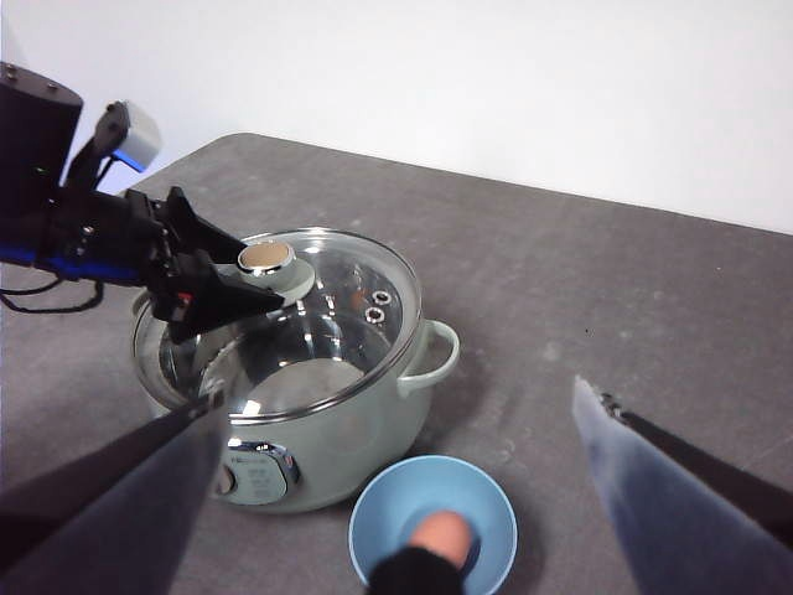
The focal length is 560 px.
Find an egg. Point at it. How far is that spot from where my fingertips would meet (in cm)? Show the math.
Where the fingertips would meet: pixel (405, 403), depth ≈ 13.4 cm
Egg: pixel (440, 534), depth ≈ 40.8 cm
Forward = object depth − fingertip depth = 40.8 − 13.4 = 27.4 cm
Right of the fingertips ≈ 2.5 cm
Down from the fingertips ≈ 14.8 cm
Straight-line distance = √(forward² + right² + down²) = √(27.4² + 2.5² + 14.8²) = 31.2 cm
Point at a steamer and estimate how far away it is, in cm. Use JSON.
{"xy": [373, 423], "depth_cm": 42.1}
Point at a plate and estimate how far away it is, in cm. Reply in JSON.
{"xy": [373, 508], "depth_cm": 42.5}
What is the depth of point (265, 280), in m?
0.419
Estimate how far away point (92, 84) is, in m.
1.212
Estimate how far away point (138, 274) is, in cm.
37.4
